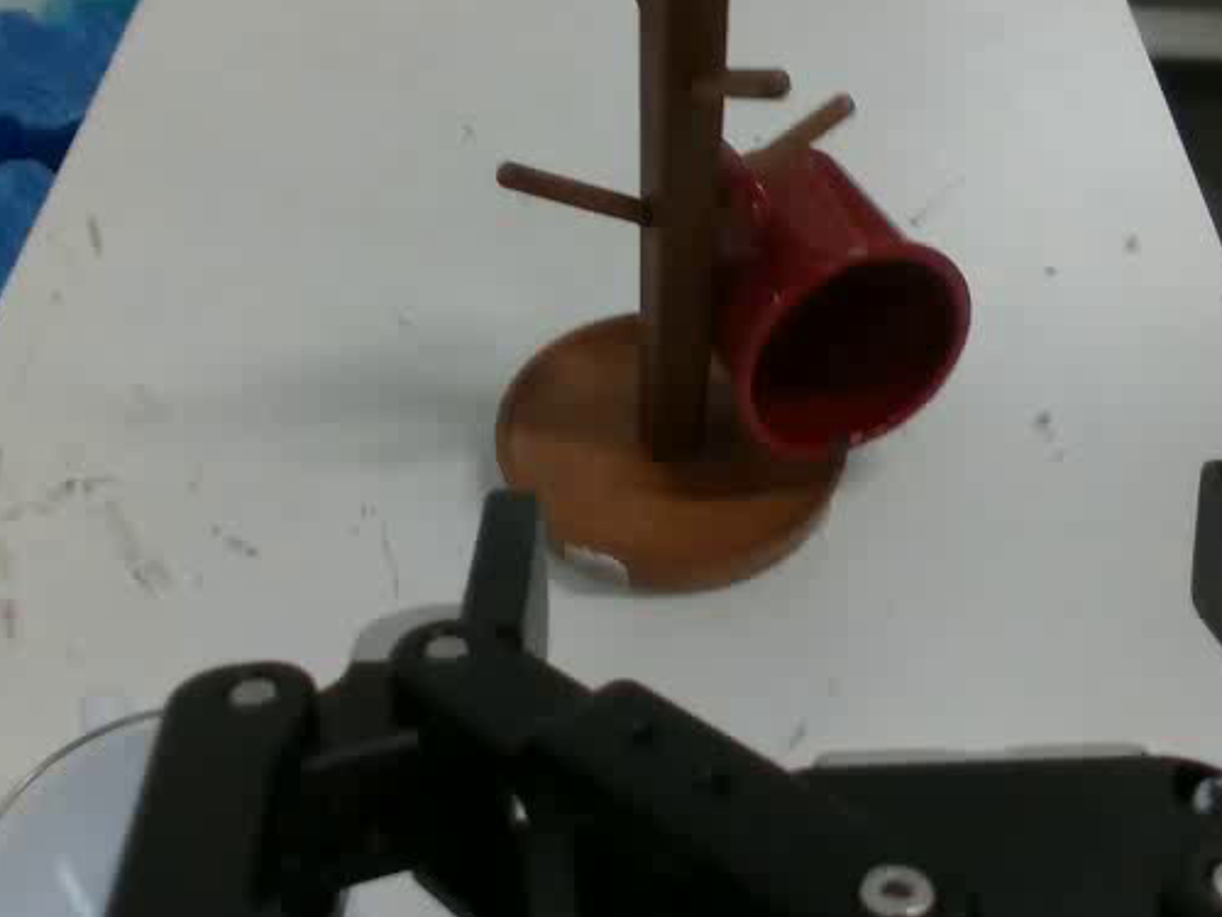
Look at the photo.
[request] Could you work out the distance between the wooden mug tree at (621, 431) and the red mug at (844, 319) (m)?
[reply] 0.105
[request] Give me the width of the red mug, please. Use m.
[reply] 0.096
